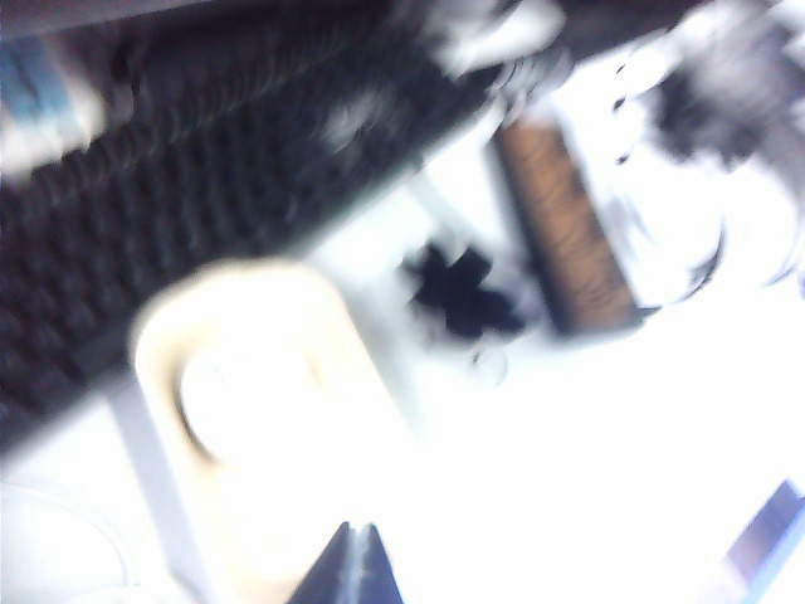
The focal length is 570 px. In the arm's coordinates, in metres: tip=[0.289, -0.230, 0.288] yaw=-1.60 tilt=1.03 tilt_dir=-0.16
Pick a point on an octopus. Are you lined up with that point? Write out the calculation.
Octopus: at (464, 288)
Going straight down, the gripper lands at: (287, 596)
Offset right in the image ≈ 0.105 m
Offset up in the image ≈ 0.212 m
Image right, in the arm's axes = (cos(yaw), sin(yaw)) = (cos(-1.60), sin(-1.60)) = (-0.029, -1.000)
Image up, in the arm's axes = (-sin(yaw), cos(yaw)) = (1.000, -0.029)
Move = offset right · image right + offset up · image up = 0.105 · (-0.029, -1.000) + 0.212 · (1.000, -0.029) = (0.209, -0.111) m
Goal = tip + move = (0.289, -0.230) + (0.209, -0.111) = (0.498, -0.341) m
Length of the move = √(0.209² + (-0.111)²) = 0.237 m
Lined up (within 0.02 m)? 0.237 ≥ 0.02, so no
